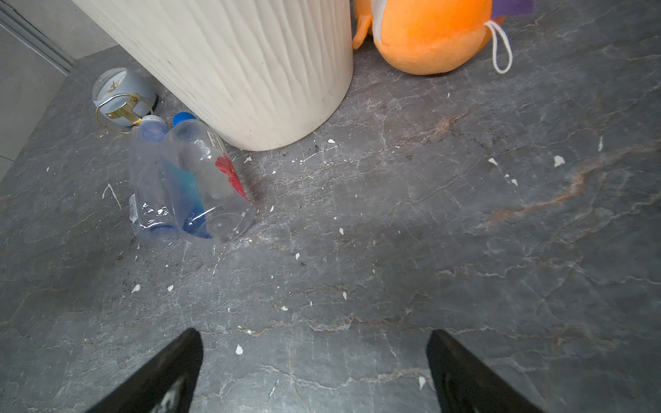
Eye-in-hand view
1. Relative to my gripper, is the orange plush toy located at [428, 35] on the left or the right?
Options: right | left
right
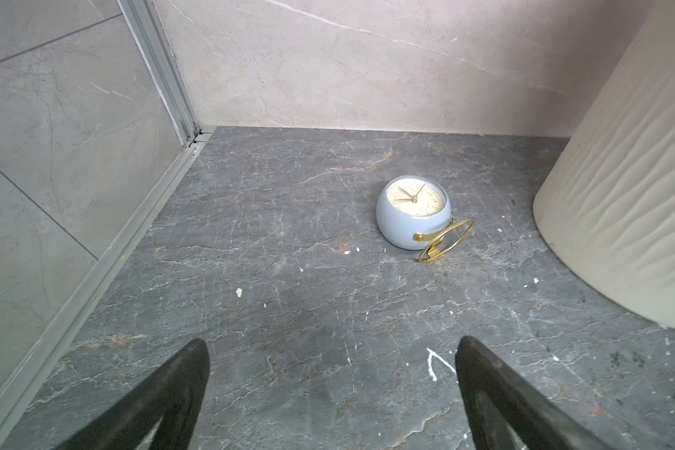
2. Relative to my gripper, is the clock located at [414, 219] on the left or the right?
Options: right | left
right
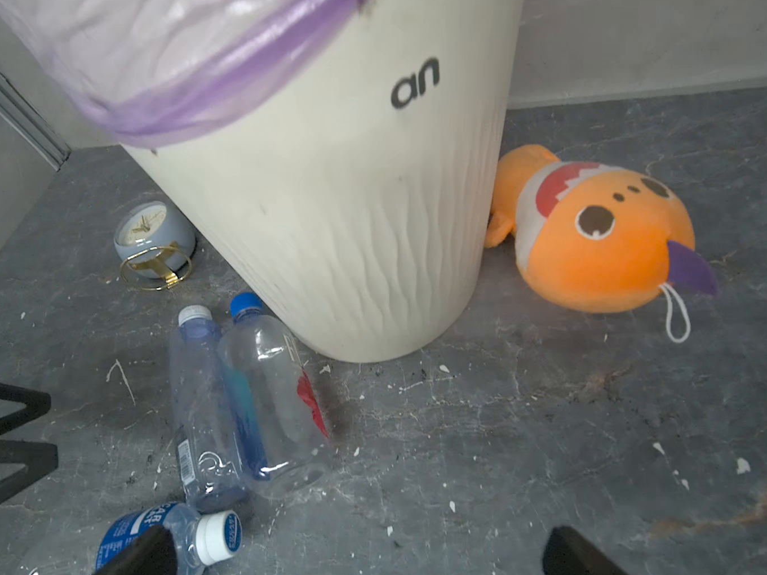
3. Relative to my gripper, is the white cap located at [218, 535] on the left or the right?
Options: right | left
left
